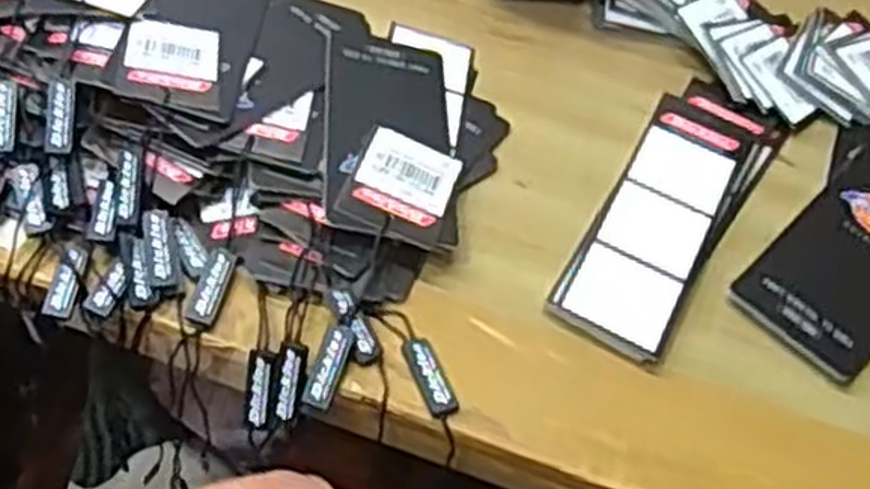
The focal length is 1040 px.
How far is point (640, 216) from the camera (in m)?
0.386
